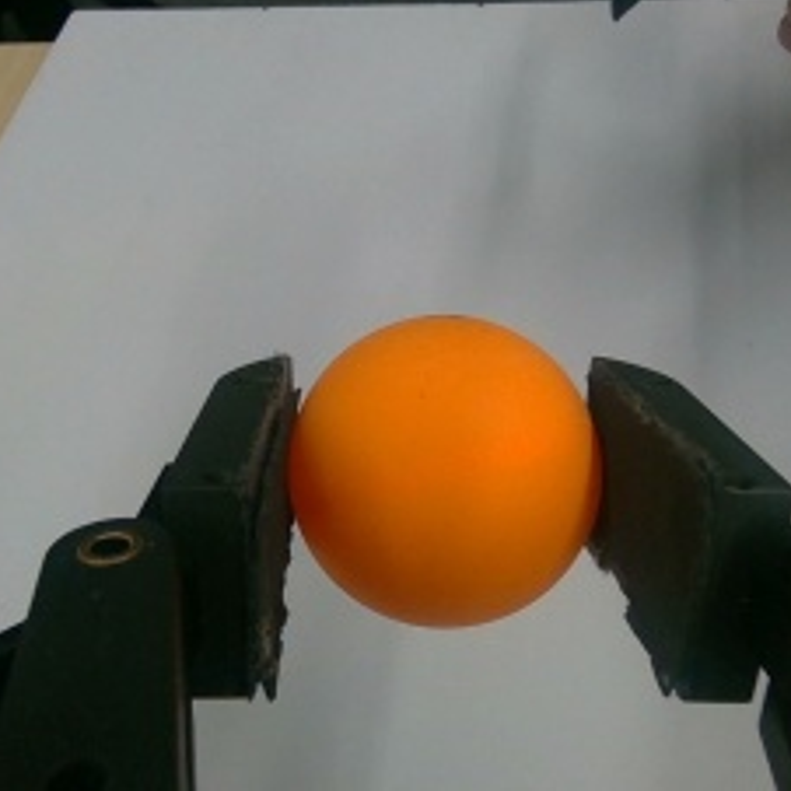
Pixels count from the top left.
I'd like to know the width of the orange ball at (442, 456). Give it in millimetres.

34

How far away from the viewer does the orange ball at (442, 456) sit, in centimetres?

7.3

